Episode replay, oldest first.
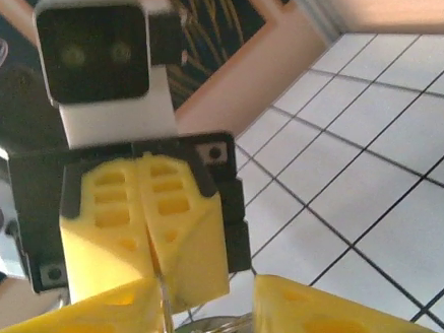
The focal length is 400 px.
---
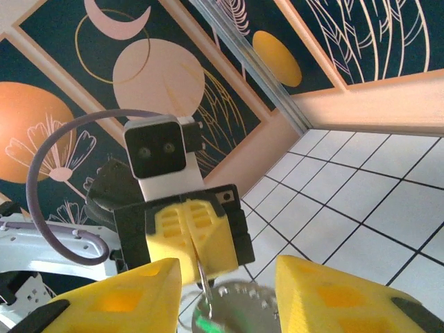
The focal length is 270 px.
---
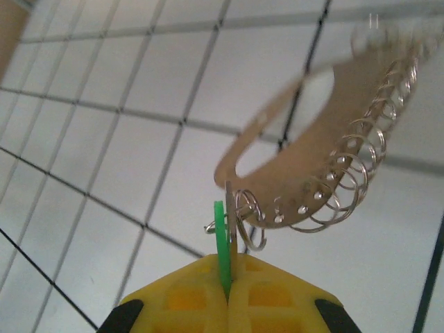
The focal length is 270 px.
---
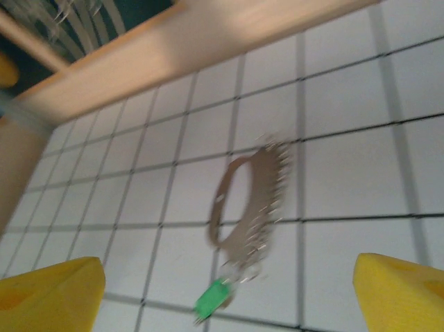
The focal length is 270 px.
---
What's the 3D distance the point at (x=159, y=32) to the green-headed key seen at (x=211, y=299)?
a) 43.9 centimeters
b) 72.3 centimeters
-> a
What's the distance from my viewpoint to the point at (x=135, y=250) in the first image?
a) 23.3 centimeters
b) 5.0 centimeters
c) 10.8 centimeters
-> c
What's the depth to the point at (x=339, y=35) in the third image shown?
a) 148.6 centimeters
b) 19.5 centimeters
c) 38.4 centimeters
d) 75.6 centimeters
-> b
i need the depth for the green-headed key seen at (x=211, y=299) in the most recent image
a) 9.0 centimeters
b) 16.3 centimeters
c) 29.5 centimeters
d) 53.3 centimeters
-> c
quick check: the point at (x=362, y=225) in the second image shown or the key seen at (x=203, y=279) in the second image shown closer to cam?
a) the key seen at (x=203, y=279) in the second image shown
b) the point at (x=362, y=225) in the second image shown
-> a
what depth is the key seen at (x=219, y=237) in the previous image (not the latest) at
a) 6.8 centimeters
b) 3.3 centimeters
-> a
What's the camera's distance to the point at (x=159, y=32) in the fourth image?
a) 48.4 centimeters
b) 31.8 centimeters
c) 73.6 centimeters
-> a
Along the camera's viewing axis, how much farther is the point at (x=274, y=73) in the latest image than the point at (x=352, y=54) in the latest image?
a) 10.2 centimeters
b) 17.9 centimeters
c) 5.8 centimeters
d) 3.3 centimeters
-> c
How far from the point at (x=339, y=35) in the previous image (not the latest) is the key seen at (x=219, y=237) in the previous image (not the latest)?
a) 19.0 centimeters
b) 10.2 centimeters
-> a
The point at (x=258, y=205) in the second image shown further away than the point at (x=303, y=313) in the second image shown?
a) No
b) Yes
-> b
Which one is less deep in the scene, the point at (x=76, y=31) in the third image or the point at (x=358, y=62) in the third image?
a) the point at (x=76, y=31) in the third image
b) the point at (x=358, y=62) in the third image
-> b
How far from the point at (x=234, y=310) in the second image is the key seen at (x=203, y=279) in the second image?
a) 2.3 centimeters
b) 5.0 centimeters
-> a
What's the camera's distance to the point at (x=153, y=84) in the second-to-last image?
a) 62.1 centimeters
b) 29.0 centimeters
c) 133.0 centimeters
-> b
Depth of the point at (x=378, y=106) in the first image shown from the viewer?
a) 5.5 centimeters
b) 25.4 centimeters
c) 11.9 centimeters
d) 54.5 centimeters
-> d
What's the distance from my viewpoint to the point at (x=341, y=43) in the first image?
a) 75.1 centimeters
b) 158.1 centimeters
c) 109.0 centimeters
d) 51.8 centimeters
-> a
